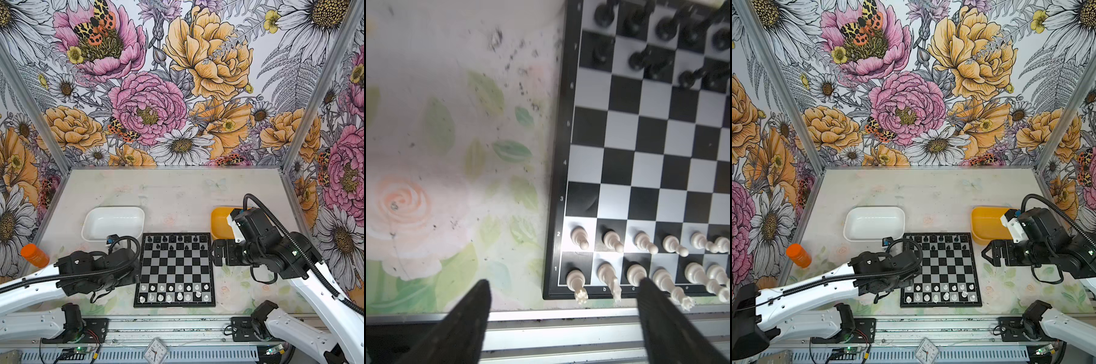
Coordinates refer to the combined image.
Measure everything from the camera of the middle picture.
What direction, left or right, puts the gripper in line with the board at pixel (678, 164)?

The board at pixel (678, 164)? right.

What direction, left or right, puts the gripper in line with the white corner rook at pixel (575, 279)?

The white corner rook at pixel (575, 279)? right.

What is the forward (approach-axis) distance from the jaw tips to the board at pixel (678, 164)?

Roughly 5.1 inches ahead of the tips.

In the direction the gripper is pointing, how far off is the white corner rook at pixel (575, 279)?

Still 2.7 inches.

